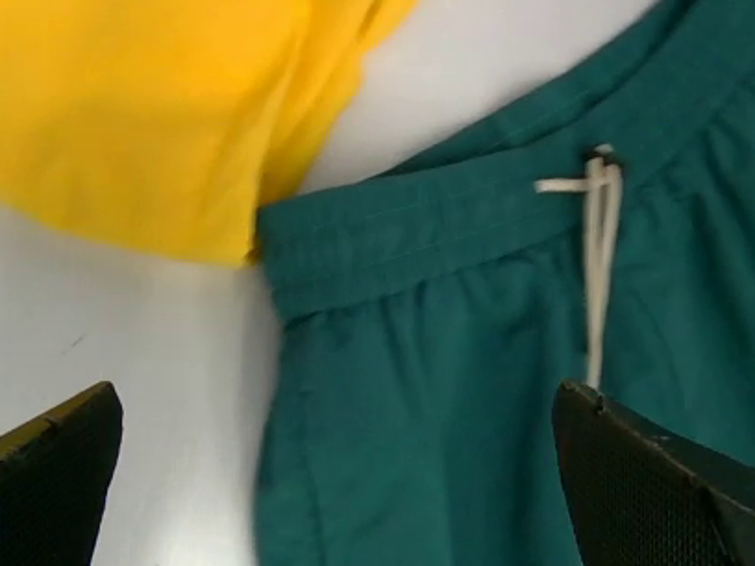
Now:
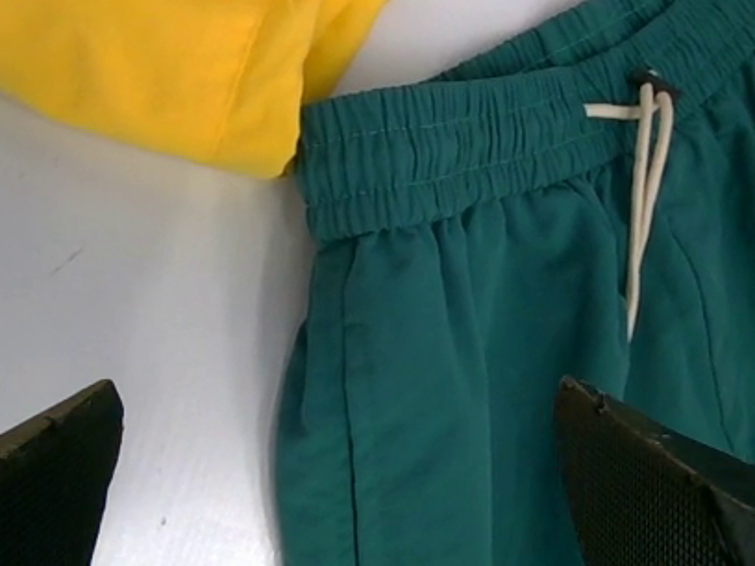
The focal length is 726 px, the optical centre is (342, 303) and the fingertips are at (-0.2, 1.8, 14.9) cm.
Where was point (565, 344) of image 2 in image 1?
[523, 401]
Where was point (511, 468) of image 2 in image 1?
[476, 517]
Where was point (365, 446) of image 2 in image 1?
[327, 498]
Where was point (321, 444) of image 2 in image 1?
[289, 497]
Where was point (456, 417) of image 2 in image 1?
[409, 470]
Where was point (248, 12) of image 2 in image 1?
[213, 132]
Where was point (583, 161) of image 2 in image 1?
[537, 233]
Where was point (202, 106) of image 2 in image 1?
[174, 212]
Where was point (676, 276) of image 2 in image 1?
[638, 332]
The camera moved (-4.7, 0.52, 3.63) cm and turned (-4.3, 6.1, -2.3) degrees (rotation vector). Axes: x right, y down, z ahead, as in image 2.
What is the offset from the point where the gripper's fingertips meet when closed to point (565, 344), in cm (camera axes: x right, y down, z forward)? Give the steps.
In image 1: (523, 401)
Lens distortion: small
Corrected for the turn = (523, 401) rotated by (4.3, -6.1, 2.3) degrees = (439, 350)
Parallax in x = 439 - 565 = -126 px
Pixels from centre = 439 - 342 = 97 px
Depth = (focal length * move right - pixels from centre * move ahead) / parallax = (726 * (-4.7) - 97 * 3.63) / (-126) = (-3412.2 - 352.11) / (-126) = -3764.31 / (-126) = 29.9 cm
Right of the camera = (x - centre x) * depth / focal length = (565 - 342) * 29.9 / 726 = 9.2 cm
Down from the camera = (y - centre y) * depth / focal length = (344 - 303) * 29.9 / 726 = 1.7 cm
Offset = (right, down, depth) - fingertips = (9.2, 1.7, 29.9) - (-0.2, 1.8, 14.9) = (9.4, -0.1, 15.0) cm
Between the fingers? no
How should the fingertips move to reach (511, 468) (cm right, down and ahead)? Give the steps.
In image 1: (476, 517)
Lens distortion: small
Corrected for the turn = (476, 517) rotated by (4.3, -6.1, 2.3) degrees = (388, 460)
Parallax in x = 388 - 511 = -123 px
Pixels from centre = 388 - 342 = 46 px
Depth = (focal length * move right - pixels from centre * move ahead) / parallax = (726 * (-4.7) - 46 * 3.63) / (-123) = (-3412.2 - 166.98) / (-123) = -3579.18 / (-123) = 29.1 cm
Right of the camera = (x - centre x) * depth / focal length = (511 - 342) * 29.1 / 726 = 6.8 cm
Down from the camera = (y - centre y) * depth / focal length = (468 - 303) * 29.1 / 726 = 6.6 cm
Offset = (right, down, depth) - fingertips = (6.8, 6.6, 29.1) - (-0.2, 1.8, 14.9) = (7.0, 4.8, 14.2) cm
Between the fingers? no
